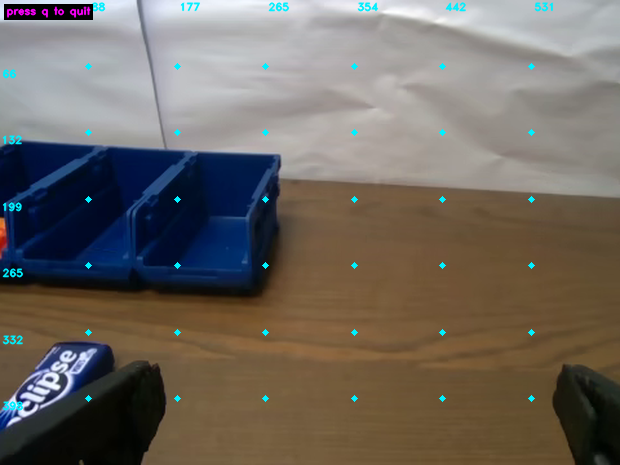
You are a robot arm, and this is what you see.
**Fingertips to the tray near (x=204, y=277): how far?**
28.8 cm

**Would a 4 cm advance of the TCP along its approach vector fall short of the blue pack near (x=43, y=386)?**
yes

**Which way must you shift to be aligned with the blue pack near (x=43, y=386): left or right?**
left

